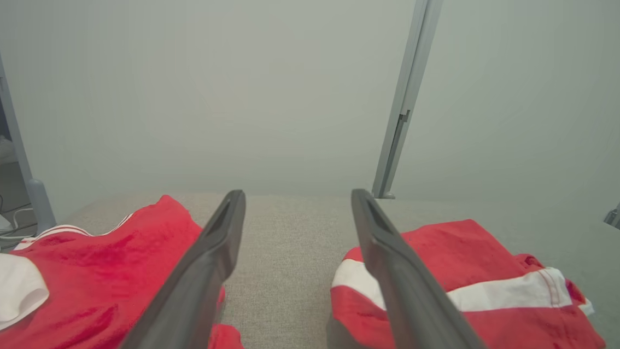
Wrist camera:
Compared with point (499, 253), is point (54, 161) closer to the camera? -> No.
Which has the larger distance to the camera, point (290, 281) or point (550, 248)? -> point (550, 248)
Depth to point (409, 163), please. Report lengths in centimeters. -> 81.5
I'd like the distance from the camera to point (142, 112). Report lengths in centimeters. -> 63.3
